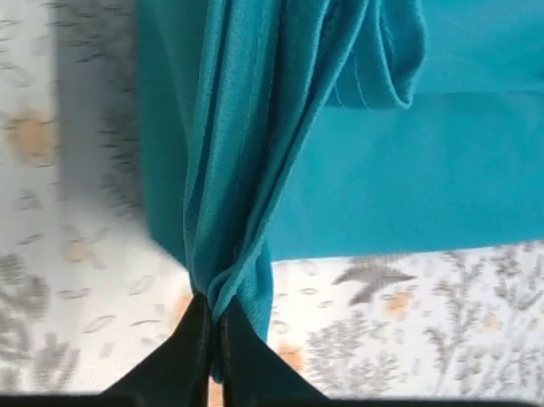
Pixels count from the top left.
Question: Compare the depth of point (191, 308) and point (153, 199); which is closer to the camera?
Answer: point (191, 308)

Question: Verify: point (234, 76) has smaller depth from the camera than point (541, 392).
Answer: yes

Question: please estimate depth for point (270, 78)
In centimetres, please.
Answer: 12.6

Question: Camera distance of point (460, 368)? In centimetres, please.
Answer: 36.6

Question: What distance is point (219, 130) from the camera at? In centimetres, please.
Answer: 12.1

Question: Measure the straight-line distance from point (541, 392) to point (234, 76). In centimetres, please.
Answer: 42.5

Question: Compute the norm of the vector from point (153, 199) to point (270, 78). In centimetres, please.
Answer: 10.0

